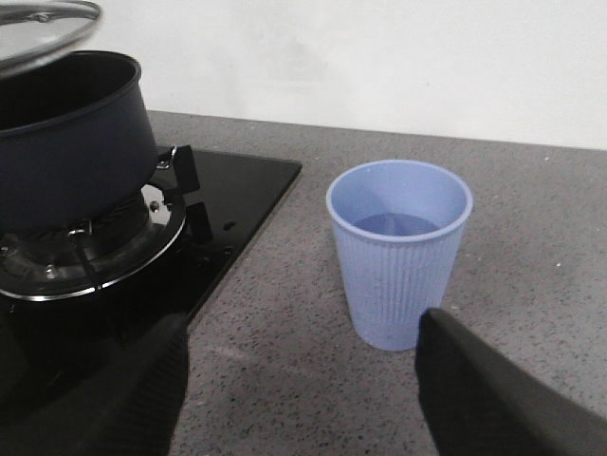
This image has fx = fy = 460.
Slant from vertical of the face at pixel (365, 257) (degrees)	6
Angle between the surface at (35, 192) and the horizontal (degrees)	83
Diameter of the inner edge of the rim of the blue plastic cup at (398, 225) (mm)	77
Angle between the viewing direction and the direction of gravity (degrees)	52
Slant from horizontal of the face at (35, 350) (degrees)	1
